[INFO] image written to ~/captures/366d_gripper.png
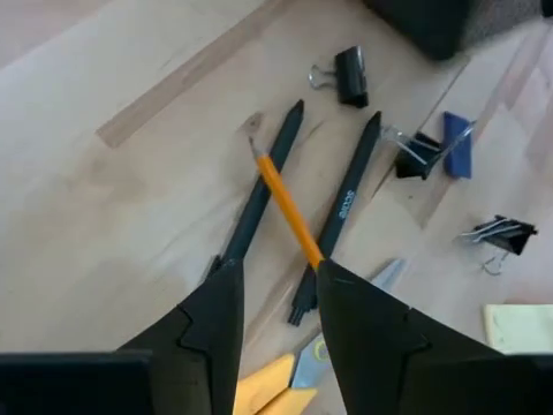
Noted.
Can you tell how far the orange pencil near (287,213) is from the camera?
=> Approx. 18.7 centimeters
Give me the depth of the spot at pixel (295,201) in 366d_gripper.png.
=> Approx. 21.0 centimeters
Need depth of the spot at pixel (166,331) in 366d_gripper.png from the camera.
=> Approx. 6.3 centimeters
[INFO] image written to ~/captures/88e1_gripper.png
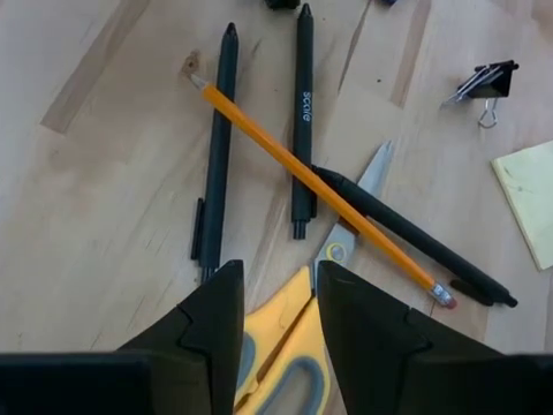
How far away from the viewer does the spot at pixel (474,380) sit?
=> Approx. 4.5 centimeters
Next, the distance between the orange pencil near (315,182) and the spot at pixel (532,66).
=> Approx. 22.9 centimeters
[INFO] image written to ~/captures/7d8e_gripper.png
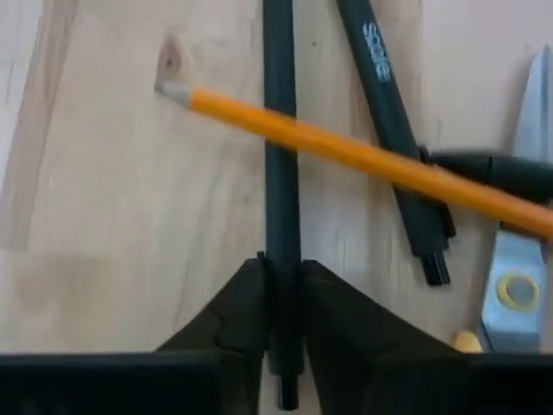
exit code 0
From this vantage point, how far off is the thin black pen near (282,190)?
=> Approx. 10.1 centimeters
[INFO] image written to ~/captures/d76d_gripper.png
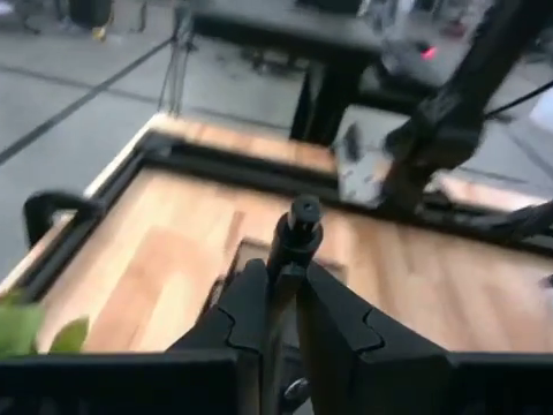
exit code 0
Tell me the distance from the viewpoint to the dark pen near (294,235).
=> Approx. 9.0 centimeters
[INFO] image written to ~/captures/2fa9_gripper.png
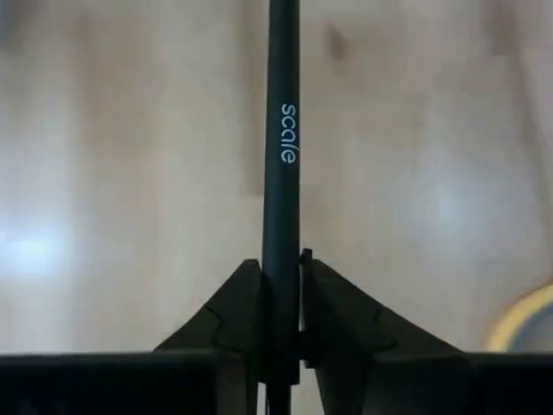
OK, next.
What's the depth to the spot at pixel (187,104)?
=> Approx. 19.2 centimeters
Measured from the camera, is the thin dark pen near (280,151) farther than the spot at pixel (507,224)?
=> No
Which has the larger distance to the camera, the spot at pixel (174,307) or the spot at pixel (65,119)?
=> The spot at pixel (65,119)
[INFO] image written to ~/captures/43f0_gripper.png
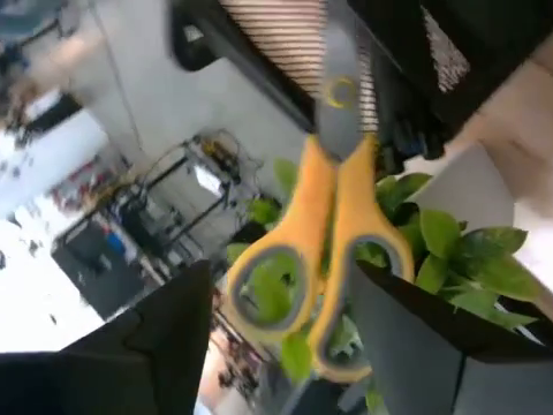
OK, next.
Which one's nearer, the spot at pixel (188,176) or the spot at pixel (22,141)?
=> The spot at pixel (188,176)
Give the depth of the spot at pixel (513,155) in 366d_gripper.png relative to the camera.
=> Approx. 31.8 centimeters
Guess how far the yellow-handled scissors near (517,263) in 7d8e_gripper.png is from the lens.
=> Approx. 10.7 centimeters
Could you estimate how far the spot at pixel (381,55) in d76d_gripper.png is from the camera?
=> Approx. 83.7 centimeters
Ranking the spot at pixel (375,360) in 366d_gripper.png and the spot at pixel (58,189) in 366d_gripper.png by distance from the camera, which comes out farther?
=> The spot at pixel (58,189) in 366d_gripper.png
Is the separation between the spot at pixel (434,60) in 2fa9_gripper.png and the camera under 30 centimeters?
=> Yes
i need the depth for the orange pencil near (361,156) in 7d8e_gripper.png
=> Approx. 9.5 centimeters
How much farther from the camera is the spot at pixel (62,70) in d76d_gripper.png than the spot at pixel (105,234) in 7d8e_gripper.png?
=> 264.3 centimeters
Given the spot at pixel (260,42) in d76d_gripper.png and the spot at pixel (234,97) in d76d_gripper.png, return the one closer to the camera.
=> The spot at pixel (260,42) in d76d_gripper.png
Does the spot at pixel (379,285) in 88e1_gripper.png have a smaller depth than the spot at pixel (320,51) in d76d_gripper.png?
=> Yes
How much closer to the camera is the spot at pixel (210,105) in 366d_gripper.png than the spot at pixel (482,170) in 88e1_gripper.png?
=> 5.8 centimeters
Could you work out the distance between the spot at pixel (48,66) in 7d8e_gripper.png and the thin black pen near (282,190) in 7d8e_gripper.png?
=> Approx. 8.1 centimeters
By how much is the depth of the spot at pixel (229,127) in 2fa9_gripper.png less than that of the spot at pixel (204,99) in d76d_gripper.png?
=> 262.0 centimeters
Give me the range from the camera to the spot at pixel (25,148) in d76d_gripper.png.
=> Approx. 189.5 centimeters
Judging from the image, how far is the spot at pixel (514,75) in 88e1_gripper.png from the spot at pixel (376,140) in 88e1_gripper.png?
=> Approx. 14.3 centimeters
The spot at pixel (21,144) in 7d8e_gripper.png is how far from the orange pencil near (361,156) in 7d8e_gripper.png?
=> Approx. 9.7 centimeters
